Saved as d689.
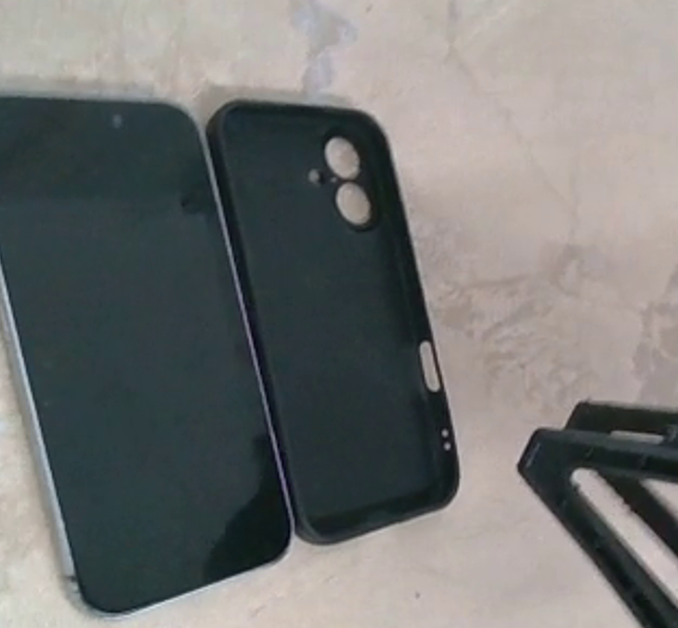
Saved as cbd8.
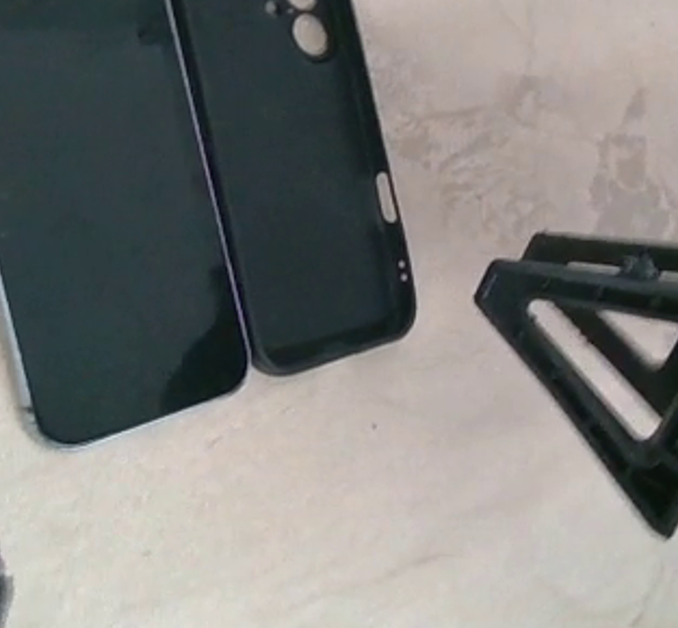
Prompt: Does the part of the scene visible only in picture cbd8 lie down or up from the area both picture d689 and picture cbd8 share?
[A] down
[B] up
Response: [A] down

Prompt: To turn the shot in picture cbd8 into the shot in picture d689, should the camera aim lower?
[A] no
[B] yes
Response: [A] no

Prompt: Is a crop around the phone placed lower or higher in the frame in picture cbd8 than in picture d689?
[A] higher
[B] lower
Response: [A] higher

